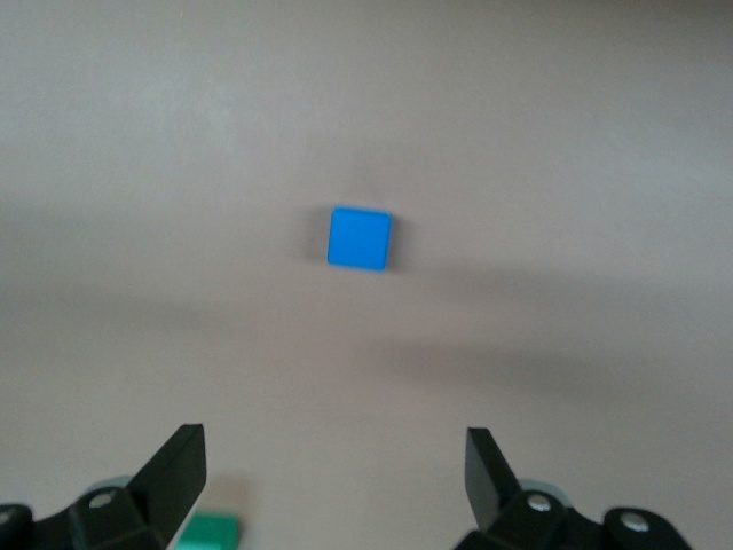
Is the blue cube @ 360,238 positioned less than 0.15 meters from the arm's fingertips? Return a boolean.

False

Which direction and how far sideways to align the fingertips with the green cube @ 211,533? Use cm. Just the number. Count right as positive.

-15.7

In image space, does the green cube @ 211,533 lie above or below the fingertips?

Below

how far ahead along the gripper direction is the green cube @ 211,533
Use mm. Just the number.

283

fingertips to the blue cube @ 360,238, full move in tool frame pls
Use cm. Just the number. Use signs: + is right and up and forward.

0.5, 6.7, 21.5

